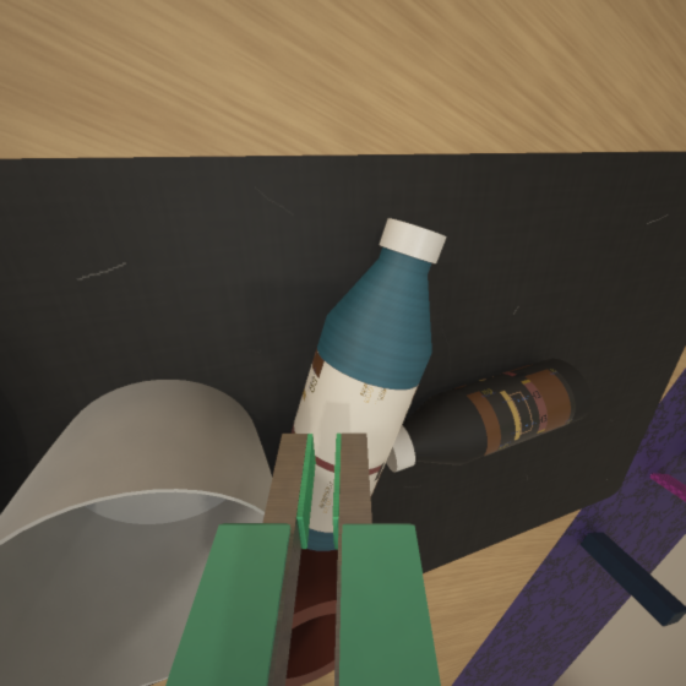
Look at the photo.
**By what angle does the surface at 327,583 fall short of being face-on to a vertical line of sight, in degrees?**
90°.

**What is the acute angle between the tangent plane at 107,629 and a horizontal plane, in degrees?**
87°.

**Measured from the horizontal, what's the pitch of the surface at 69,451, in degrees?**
86°.

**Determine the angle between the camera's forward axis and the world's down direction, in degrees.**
32°.

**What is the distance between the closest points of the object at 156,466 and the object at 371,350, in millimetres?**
7 millimetres.

